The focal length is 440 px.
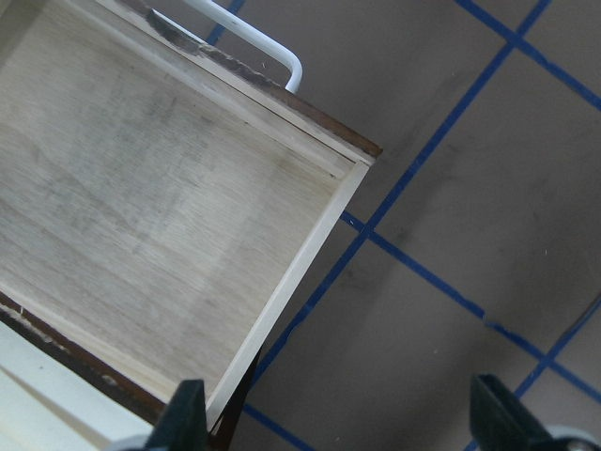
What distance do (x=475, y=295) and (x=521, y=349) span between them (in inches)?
2.99

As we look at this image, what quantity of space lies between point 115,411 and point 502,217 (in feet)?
1.257

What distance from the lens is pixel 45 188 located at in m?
0.338

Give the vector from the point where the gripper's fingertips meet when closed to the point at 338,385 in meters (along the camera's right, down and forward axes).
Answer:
(0.028, 0.113, 0.310)

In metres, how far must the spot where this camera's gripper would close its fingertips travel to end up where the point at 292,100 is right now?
0.189

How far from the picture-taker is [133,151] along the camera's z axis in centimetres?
34.3

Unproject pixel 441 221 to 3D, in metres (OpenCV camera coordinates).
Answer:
(0.143, -0.006, 0.445)

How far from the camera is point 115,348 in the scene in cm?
34.2

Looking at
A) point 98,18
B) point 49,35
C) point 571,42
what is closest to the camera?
point 98,18

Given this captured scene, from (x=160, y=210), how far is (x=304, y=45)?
0.728 ft

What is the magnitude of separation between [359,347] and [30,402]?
31.3 cm

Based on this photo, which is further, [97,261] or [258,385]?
[258,385]

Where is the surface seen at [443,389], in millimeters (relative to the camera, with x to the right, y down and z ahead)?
(152, 173, 465)

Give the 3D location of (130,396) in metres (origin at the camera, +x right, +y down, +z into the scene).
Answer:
(-0.105, 0.104, 0.266)

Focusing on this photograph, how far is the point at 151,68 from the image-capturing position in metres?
0.345

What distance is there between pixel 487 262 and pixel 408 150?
14.1 centimetres

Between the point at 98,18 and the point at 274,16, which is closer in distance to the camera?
the point at 98,18

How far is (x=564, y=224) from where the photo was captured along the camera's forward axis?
43.9 centimetres

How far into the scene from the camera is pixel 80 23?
13.57 inches

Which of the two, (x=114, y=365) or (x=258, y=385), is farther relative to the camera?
(x=258, y=385)

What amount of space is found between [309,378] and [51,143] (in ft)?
1.094

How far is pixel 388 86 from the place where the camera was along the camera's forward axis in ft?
1.422

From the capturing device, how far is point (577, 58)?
42.2 cm

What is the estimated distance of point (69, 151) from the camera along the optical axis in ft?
1.114

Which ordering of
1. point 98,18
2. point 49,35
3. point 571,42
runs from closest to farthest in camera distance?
point 98,18
point 49,35
point 571,42

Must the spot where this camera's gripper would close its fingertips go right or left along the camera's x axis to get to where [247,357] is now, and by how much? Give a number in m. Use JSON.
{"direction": "left", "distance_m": 0.050}

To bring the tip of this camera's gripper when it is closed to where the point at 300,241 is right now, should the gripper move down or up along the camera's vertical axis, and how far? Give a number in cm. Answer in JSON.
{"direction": "up", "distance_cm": 4.6}
